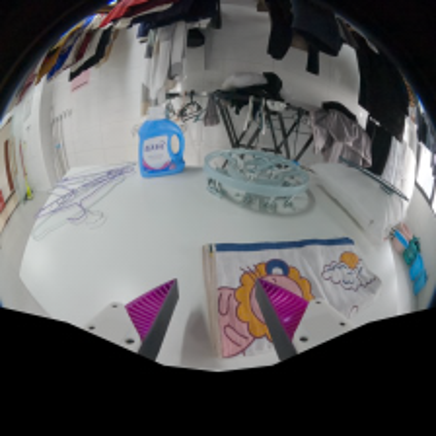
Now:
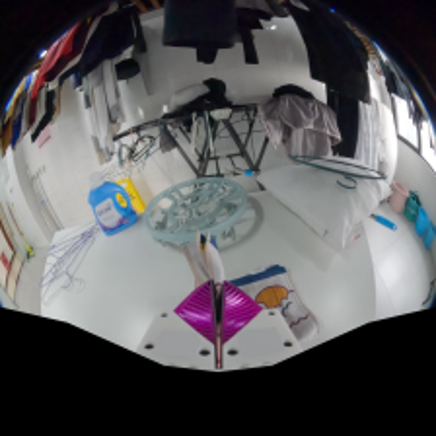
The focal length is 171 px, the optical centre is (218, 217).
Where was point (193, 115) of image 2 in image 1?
[250, 98]
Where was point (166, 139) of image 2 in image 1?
[213, 113]
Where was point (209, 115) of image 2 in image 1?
[265, 103]
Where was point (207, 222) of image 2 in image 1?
[271, 186]
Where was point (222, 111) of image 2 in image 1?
[278, 104]
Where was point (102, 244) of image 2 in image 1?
[135, 184]
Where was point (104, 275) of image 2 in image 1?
[137, 212]
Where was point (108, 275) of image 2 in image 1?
[143, 213]
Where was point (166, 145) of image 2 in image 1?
[211, 118]
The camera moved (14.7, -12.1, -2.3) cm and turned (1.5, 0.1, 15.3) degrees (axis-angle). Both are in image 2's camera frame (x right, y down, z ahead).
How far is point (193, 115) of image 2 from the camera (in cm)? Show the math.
Match in image 1: (250, 98)
Lens distortion: too large to triangulate
Depth by eye ~ 87.3 cm
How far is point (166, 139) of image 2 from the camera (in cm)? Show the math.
Match in image 1: (213, 113)
Lens distortion: too large to triangulate
Depth by eye ~ 111.9 cm
